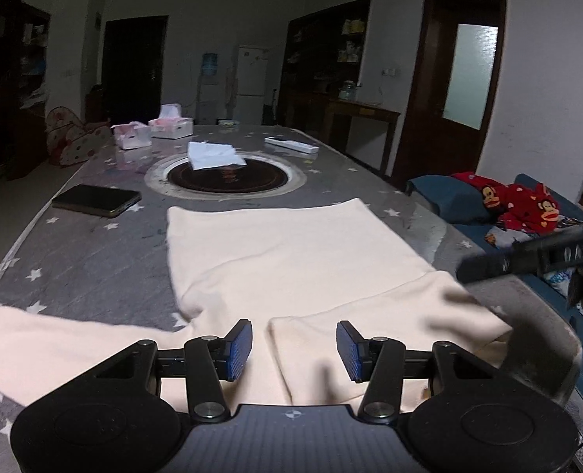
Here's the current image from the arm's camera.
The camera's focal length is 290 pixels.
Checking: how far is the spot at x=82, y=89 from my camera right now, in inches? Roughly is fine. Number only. 112
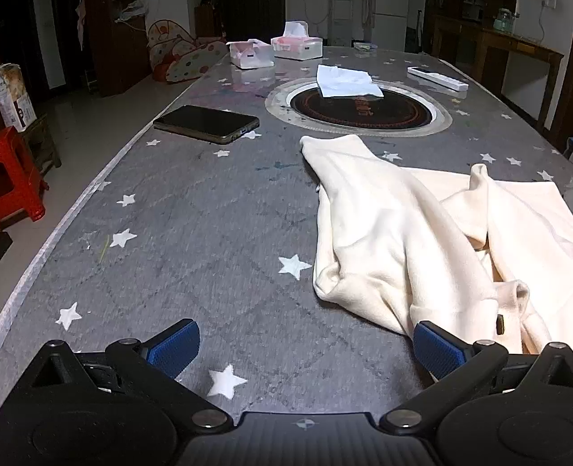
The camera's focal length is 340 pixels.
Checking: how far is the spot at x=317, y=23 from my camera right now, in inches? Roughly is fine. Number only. 159
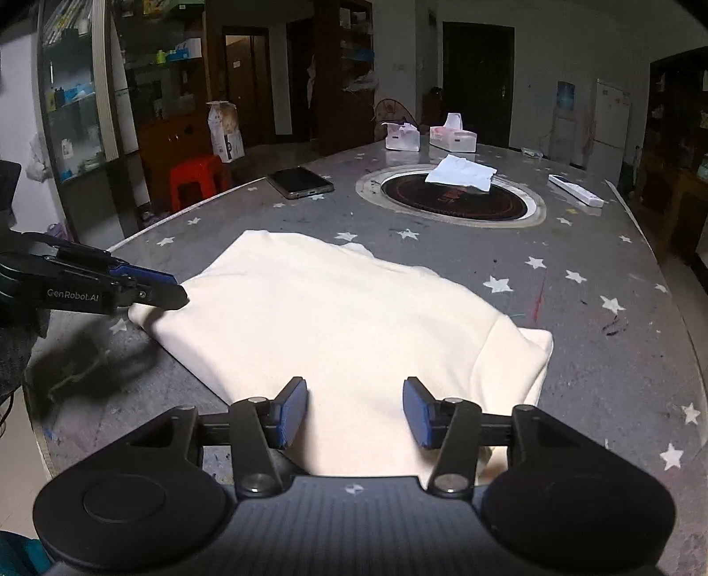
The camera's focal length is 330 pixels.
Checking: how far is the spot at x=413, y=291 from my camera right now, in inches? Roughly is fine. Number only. 8
